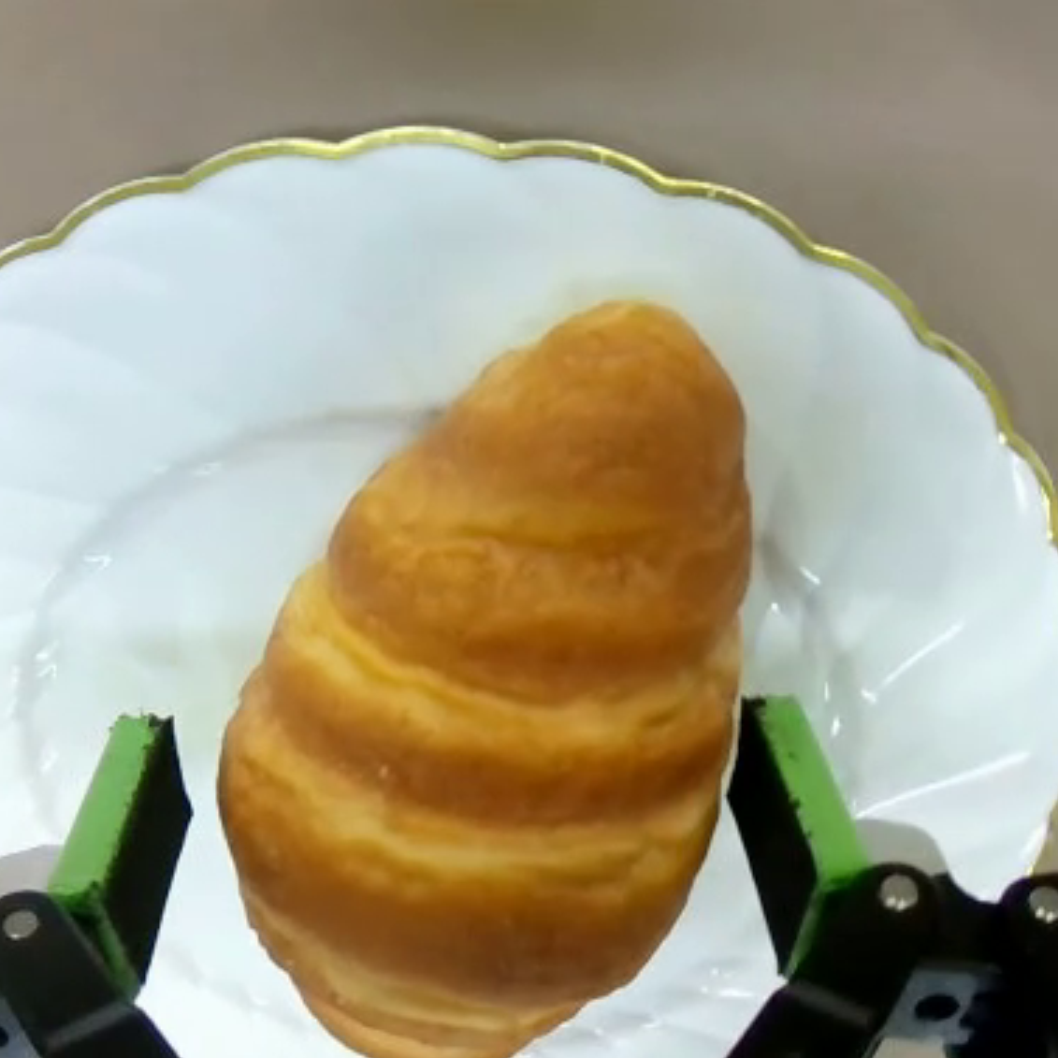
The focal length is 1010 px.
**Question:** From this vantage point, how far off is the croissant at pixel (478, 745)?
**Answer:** 111 mm

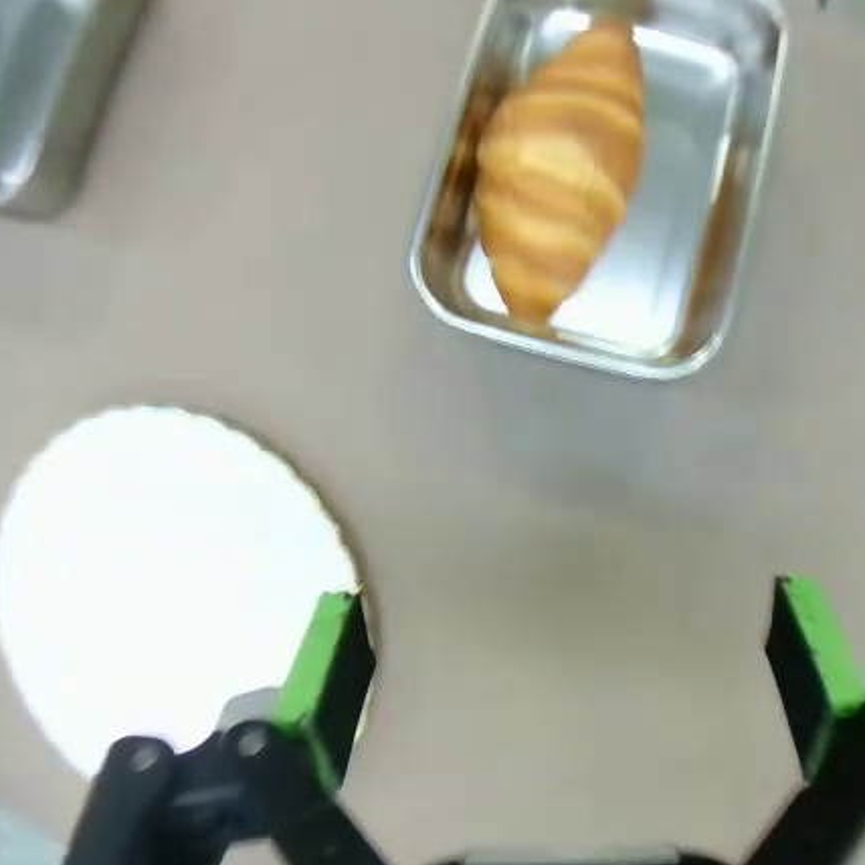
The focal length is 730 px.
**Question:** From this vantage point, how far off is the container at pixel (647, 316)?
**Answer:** 327 mm

